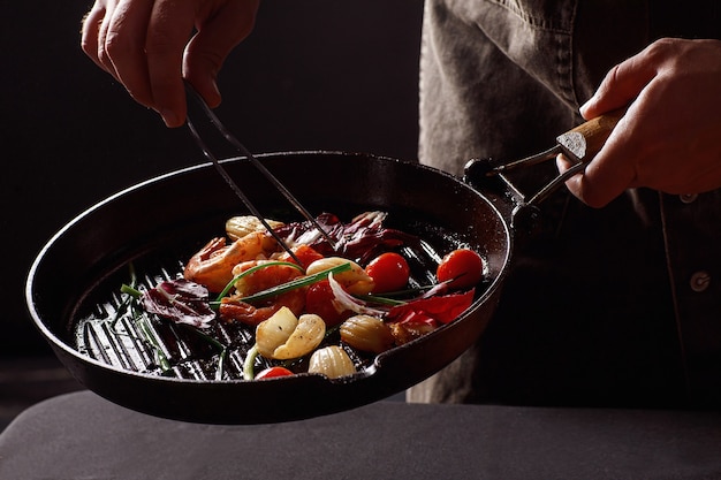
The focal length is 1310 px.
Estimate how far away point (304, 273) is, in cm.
77.9
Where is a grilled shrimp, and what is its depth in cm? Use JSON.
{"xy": [222, 260], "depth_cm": 78.3}
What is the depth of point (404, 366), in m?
0.658
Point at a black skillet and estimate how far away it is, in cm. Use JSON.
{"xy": [202, 216], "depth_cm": 85.6}
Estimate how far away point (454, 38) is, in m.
0.978
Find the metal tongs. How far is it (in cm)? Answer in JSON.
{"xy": [255, 162], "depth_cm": 78.0}
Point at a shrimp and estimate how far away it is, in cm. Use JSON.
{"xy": [260, 284], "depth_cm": 76.7}
